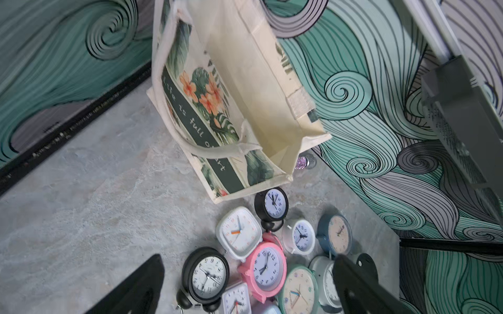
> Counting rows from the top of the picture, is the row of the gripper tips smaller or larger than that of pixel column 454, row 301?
The row number is smaller for the gripper tips.
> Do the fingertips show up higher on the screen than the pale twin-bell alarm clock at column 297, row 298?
Yes.
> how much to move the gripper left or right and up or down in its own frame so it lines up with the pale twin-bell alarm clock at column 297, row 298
Go 12.2 centimetres right and 39.0 centimetres down.
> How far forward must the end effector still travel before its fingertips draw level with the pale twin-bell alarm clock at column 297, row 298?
18.0 centimetres in the pointing direction.
